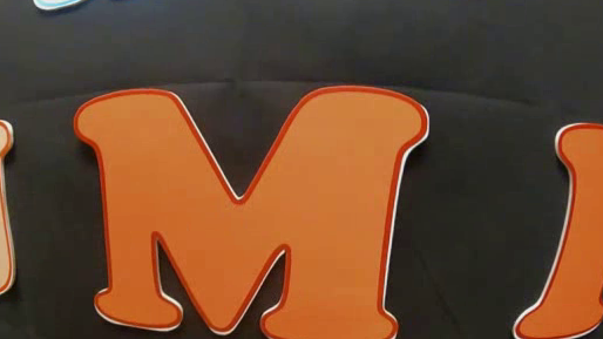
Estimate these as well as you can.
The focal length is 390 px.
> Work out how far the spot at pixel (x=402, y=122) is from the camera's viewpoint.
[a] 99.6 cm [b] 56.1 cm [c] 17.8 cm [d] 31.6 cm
d
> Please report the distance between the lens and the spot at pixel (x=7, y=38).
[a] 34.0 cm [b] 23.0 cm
a
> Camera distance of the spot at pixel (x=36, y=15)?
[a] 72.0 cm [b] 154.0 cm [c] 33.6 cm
c
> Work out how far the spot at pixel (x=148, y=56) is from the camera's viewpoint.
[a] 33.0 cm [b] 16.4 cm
a
